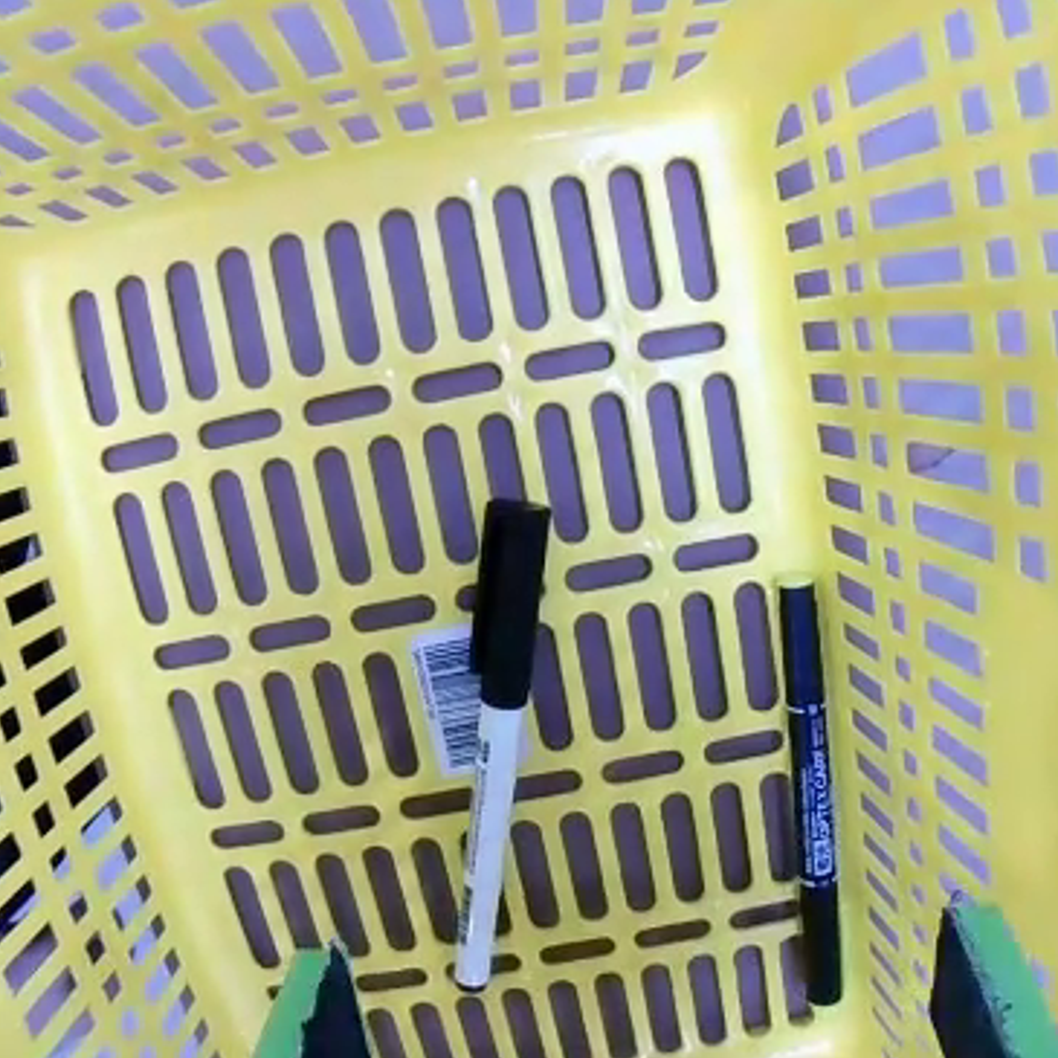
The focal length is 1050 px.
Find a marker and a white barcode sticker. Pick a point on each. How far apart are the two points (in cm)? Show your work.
Marker: pixel (517, 529), depth: about 24.4 cm
White barcode sticker: pixel (442, 653), depth: about 26.4 cm
Offset across the image: about 3.6 cm
Depth offset = 26.4 - 24.4 = 2.0 cm
Total distance = sqrt(offset across the image^2 + depth offset^2) = sqrt(3.6^2 + 2.0^2) = 4.1 cm
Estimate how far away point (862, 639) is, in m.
0.245
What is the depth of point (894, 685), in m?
0.231
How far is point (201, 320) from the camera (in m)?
0.241
